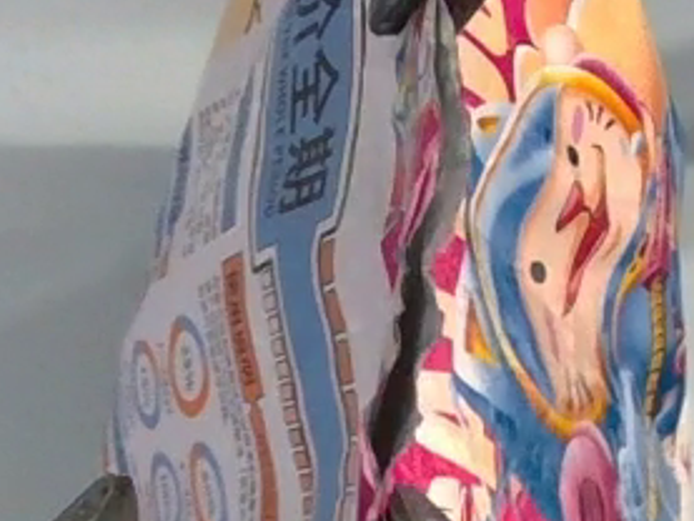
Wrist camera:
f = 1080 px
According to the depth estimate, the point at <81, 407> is 0.442 m from the camera.
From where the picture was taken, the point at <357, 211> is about 0.180 m away.
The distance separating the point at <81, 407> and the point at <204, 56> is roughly 0.170 m.
